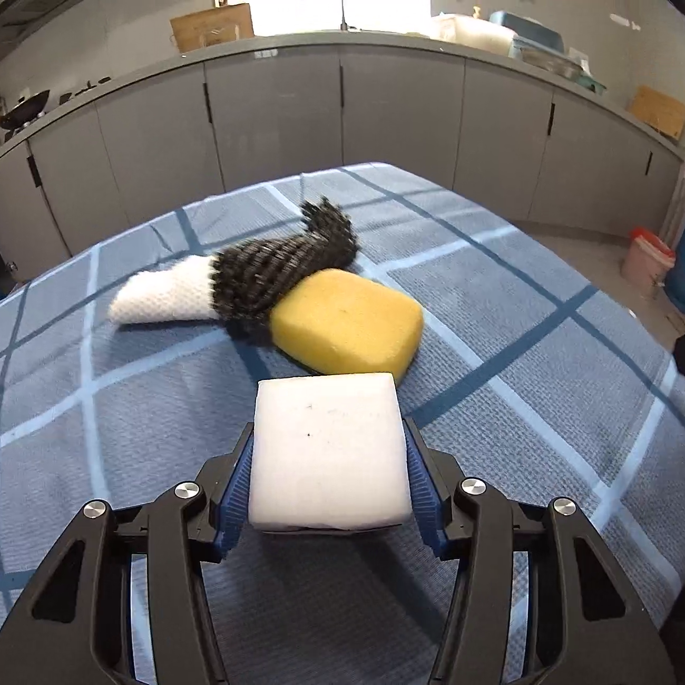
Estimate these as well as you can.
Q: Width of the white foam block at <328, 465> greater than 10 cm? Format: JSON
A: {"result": false}
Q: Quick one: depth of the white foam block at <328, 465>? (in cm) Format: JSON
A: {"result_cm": 10.1}
